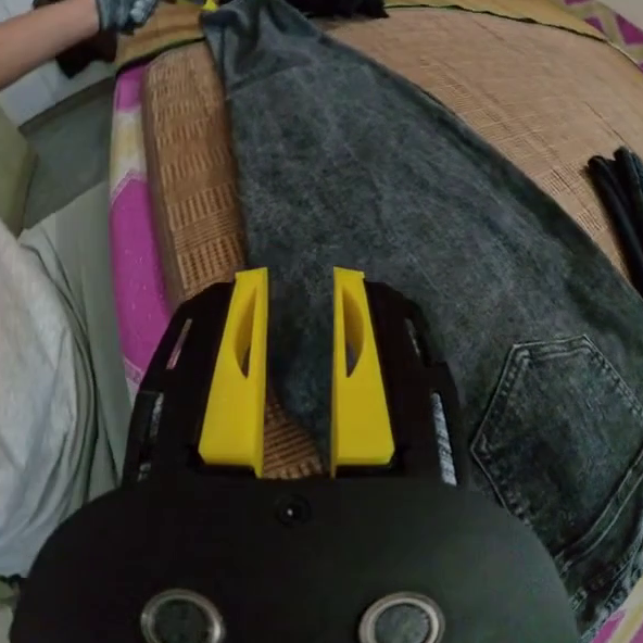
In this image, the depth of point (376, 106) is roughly 13.7 inches.
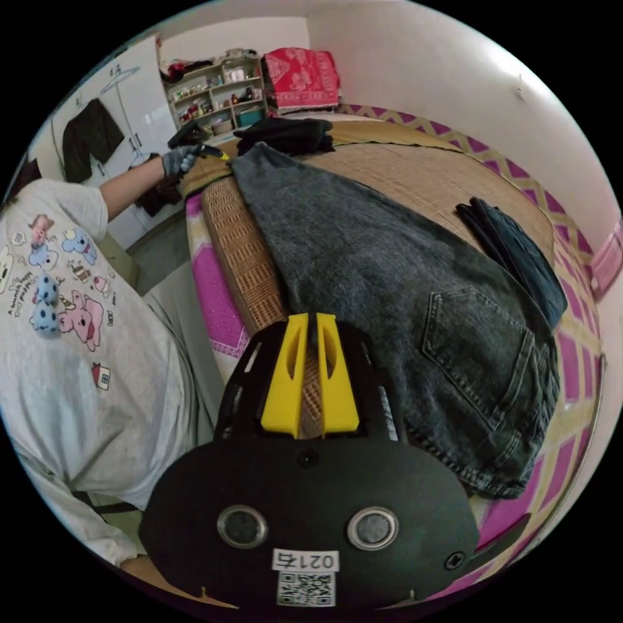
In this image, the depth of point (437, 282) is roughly 10.2 inches.
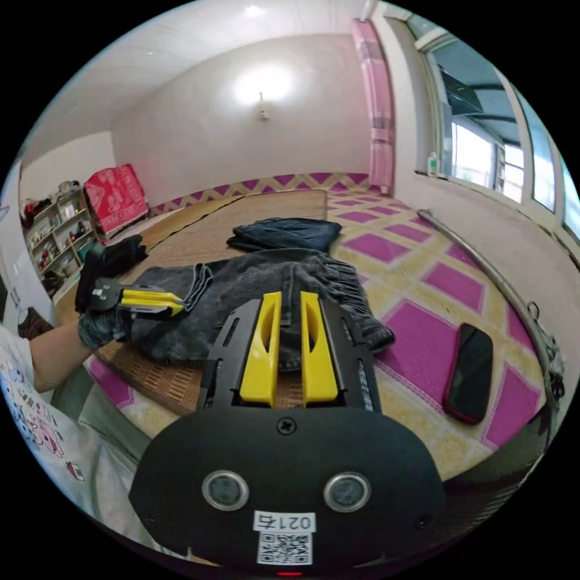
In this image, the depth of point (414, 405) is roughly 7.9 inches.
